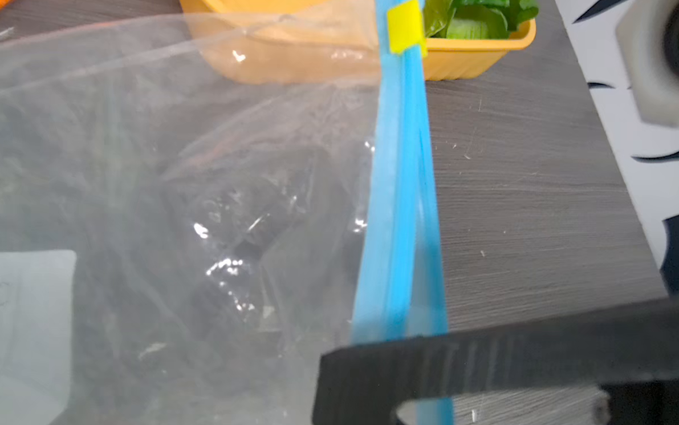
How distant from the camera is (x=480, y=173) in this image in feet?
1.338

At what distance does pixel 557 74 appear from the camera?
0.560 m

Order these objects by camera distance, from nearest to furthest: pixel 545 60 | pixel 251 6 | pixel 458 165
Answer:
1. pixel 251 6
2. pixel 458 165
3. pixel 545 60

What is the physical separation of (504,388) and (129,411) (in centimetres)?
21.6

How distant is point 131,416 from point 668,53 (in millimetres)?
261

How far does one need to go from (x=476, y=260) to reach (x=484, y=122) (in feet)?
0.521

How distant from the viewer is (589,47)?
64.6cm

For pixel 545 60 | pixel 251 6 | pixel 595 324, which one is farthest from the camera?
pixel 545 60

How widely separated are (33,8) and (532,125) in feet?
1.613

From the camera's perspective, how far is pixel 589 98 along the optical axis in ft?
1.895

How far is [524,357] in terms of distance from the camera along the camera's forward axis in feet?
0.201

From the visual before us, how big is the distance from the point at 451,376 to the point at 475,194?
13.79 inches

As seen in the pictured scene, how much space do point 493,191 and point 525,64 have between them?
0.705 ft

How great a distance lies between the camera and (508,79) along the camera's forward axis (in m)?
0.497

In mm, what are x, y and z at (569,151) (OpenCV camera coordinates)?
(282, -68, 502)

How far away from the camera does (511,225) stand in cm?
40.0

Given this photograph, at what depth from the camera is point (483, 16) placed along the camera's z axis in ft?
1.236

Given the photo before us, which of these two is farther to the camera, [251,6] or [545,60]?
[545,60]

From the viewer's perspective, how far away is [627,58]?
10.8cm

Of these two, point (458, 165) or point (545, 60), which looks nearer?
point (458, 165)

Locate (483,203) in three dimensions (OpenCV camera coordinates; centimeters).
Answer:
(14.2, -0.7, 39.4)

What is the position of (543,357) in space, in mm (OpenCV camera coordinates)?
(32, 21, 60)
